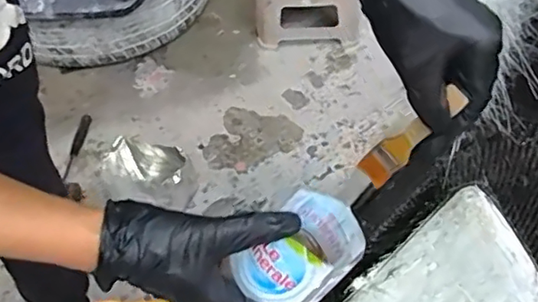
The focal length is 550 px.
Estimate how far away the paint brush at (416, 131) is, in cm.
43.0
